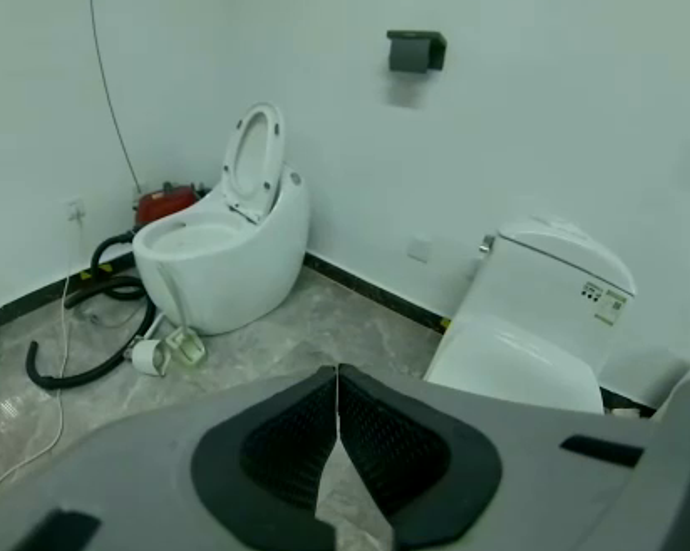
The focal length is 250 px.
Is the point at [396, 62] farther from the camera than the point at [190, 319]?
Answer: no
Quick one: depth of the point at [265, 255] (cm)?
Answer: 82.2 cm
Which is closest to the camera between the point at [106, 278] and the point at [459, 181]?
Answer: the point at [459, 181]
